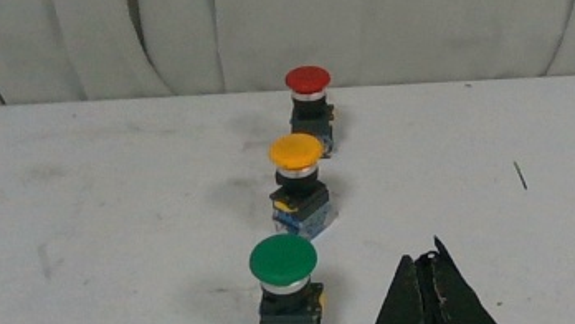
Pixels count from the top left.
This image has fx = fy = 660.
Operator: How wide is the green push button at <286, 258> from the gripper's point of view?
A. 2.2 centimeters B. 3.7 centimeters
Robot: B
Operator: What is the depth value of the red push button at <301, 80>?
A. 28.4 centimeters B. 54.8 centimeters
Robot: B
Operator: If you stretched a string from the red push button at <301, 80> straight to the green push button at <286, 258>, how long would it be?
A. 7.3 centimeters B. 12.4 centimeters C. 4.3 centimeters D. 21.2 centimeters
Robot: D
